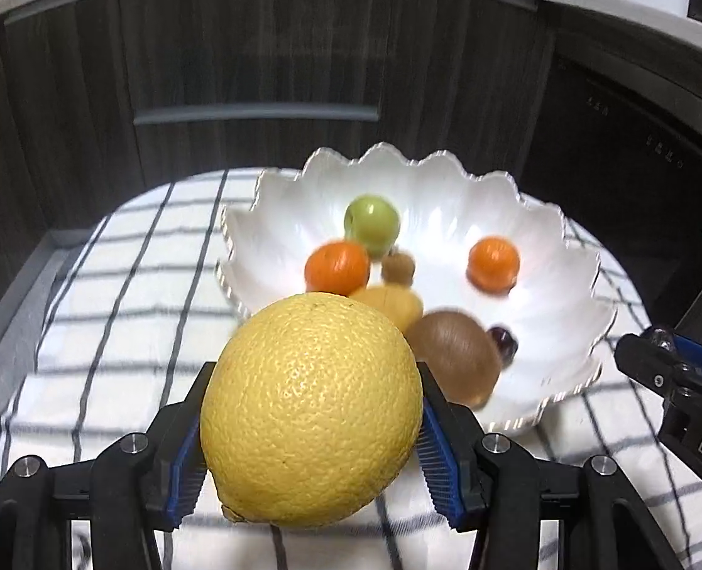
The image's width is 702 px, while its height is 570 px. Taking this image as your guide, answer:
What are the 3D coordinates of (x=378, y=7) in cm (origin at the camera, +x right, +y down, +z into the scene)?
(7.3, -58.1, 66.0)

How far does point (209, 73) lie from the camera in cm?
72.0

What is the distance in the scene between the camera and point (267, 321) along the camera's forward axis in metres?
0.089

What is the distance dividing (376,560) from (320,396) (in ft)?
0.504

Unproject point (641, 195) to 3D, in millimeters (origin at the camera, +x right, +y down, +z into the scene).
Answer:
(521, -149, 528)

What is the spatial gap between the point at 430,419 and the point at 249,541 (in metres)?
0.146

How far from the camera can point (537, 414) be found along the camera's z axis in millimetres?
166

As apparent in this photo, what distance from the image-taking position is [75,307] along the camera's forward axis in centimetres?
26.0

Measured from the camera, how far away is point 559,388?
0.662 ft

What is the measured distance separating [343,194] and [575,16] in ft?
2.451

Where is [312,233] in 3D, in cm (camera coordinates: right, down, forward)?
(-3.3, -4.4, 33.1)

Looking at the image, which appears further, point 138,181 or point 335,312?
point 138,181

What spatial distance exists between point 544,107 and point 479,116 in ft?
0.561

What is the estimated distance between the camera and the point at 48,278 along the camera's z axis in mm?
891

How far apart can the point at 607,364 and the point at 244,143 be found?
0.847 metres

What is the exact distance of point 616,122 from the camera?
55.9 cm

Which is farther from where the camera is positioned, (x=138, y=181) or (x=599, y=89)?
(x=138, y=181)

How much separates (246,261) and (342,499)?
20.8cm

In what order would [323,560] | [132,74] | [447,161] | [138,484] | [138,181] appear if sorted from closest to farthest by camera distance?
1. [138,484]
2. [323,560]
3. [447,161]
4. [132,74]
5. [138,181]

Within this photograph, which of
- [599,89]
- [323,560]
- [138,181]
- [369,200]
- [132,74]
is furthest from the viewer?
[138,181]

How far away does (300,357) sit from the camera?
80mm

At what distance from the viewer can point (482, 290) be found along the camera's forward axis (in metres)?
0.317

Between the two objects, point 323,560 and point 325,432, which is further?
point 323,560
